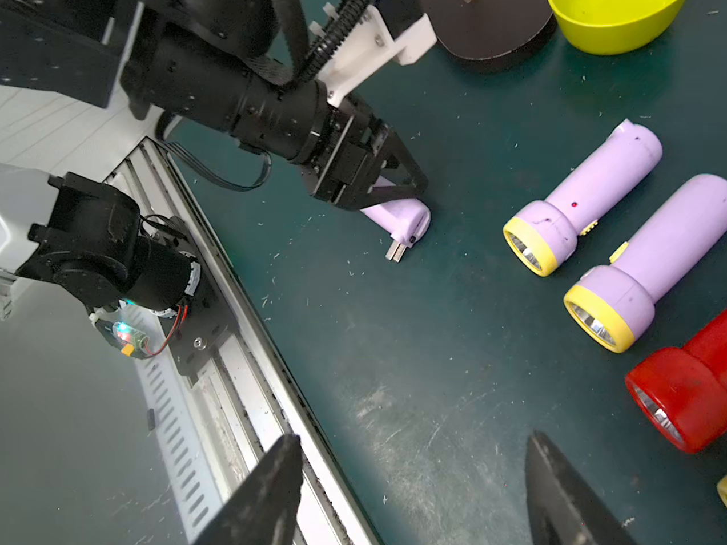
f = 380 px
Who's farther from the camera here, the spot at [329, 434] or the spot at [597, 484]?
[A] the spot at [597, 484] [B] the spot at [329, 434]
[B]
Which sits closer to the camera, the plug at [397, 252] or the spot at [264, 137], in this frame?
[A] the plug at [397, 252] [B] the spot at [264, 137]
[B]
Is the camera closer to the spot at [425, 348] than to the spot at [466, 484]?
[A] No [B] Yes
[A]
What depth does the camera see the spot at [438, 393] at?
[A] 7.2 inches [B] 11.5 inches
[B]
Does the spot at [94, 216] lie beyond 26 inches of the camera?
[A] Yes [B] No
[B]
